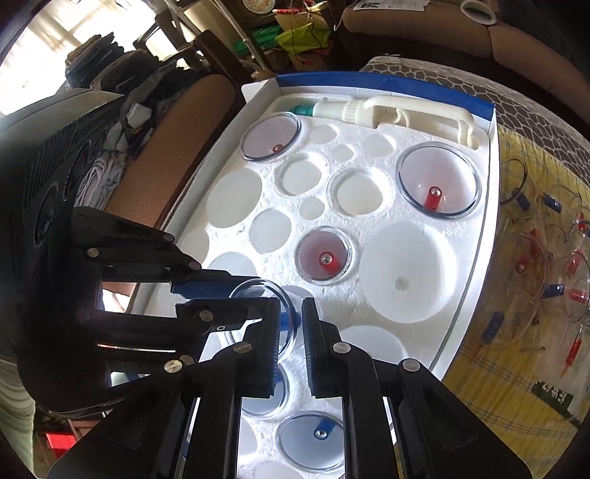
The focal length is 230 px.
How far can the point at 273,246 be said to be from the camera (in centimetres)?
18.7

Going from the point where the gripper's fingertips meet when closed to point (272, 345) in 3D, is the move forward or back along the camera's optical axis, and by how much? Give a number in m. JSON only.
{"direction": "back", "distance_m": 0.046}

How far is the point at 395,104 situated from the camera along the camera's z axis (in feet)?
0.547

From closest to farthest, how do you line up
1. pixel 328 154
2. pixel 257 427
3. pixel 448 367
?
pixel 448 367 < pixel 257 427 < pixel 328 154

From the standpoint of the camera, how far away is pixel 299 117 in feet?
0.762

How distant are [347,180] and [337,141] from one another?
0.050 m

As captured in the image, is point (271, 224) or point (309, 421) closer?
point (309, 421)

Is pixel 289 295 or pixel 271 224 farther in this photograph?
pixel 271 224

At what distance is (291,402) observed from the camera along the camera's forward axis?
132 millimetres

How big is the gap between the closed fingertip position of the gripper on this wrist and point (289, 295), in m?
0.036

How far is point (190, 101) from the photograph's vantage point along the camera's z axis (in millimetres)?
526

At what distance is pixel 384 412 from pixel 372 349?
93 millimetres

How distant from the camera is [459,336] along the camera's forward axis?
0.110m

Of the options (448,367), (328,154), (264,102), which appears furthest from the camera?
(264,102)

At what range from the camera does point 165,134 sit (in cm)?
50.5

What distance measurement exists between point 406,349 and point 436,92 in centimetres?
22.9

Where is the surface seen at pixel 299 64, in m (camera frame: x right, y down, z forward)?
(0.044, -0.984, 0.966)

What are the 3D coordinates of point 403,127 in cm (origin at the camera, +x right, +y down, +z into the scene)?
(11.0, -11.3, 18.2)

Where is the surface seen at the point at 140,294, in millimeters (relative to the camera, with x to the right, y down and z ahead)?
(-168, 58, 204)

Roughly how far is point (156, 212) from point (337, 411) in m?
0.608

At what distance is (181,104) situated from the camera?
518 mm

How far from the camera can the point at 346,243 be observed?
16.5cm

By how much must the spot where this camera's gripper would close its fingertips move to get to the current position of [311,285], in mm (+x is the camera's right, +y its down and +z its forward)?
(13, -5, 35)

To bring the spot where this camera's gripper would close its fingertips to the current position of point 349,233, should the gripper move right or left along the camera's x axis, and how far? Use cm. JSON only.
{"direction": "right", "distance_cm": 4.2}

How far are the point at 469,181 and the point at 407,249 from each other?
86 millimetres

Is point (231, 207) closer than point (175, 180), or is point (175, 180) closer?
point (231, 207)

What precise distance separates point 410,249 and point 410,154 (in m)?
0.088
